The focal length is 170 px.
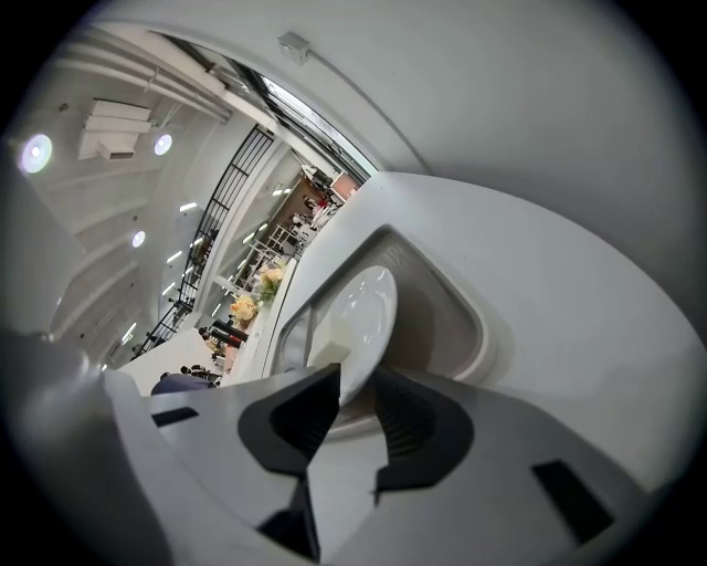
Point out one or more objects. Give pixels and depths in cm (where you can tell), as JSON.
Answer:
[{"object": "tray", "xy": [468, 331], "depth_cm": 10.0}, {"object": "food", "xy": [329, 349]}]

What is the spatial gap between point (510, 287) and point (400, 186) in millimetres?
377

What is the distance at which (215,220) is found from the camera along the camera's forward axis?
13.045 feet

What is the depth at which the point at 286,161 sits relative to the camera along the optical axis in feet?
13.010

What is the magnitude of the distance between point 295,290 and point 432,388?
583 mm

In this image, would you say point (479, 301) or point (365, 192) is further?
point (365, 192)

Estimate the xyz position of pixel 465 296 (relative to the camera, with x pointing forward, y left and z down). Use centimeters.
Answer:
(9.8, -7.0, 0.9)

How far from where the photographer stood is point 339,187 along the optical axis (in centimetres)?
295.7

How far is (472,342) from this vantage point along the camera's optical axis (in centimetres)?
9.4

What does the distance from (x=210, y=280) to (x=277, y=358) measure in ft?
20.122

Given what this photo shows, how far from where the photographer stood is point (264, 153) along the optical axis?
346.9 cm

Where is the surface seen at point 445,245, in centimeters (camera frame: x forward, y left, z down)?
(17.0, -9.7, -4.2)

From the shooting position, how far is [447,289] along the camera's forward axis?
4.95 inches

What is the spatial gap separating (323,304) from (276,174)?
5471mm

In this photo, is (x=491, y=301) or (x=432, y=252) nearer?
(x=491, y=301)

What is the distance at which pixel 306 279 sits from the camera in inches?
21.02

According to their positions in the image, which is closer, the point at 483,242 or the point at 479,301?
the point at 479,301

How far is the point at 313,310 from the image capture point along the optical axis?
0.299m
